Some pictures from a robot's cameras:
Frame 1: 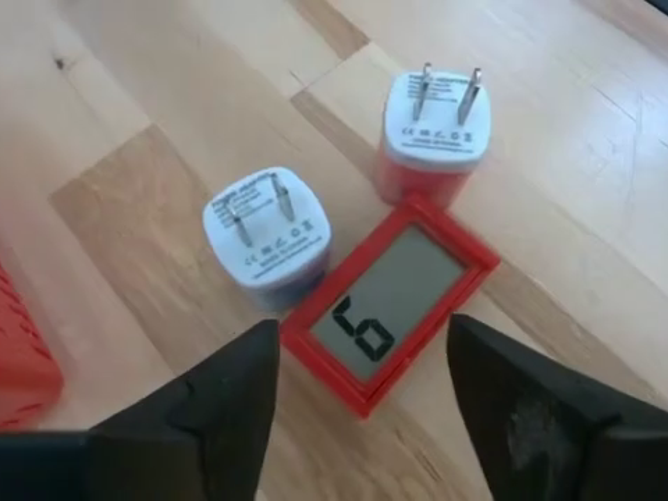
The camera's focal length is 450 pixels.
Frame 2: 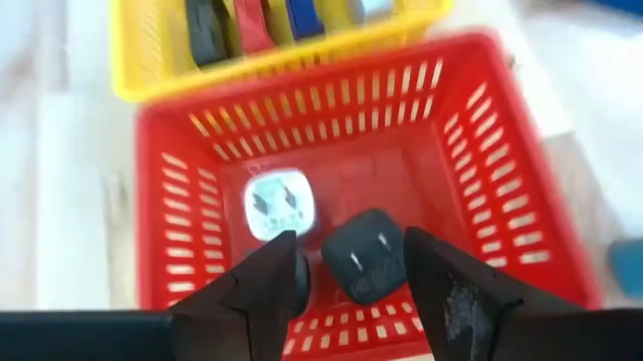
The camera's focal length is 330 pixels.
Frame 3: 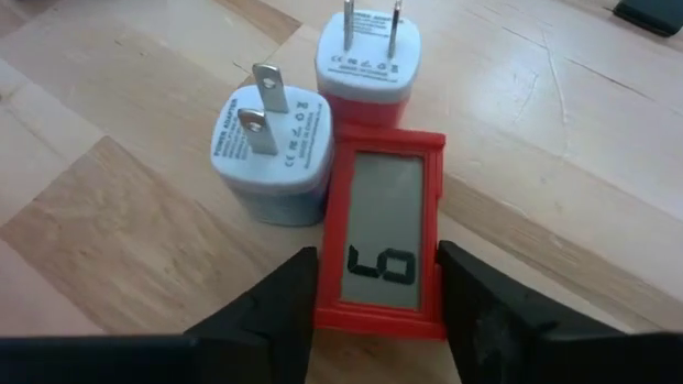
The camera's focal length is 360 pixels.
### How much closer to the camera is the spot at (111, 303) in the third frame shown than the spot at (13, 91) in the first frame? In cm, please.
6.7 centimeters

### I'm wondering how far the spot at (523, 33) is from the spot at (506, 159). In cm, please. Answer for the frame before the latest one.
About 11.6 centimeters

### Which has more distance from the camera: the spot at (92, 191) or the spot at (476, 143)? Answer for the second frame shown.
The spot at (92, 191)

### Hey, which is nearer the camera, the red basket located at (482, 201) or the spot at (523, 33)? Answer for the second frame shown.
The red basket located at (482, 201)

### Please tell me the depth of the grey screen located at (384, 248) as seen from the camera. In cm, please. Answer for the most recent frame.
About 9.9 centimeters

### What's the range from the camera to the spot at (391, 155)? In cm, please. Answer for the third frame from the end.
About 13.1 centimeters

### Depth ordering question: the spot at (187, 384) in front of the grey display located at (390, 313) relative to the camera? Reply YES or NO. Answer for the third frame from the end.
YES

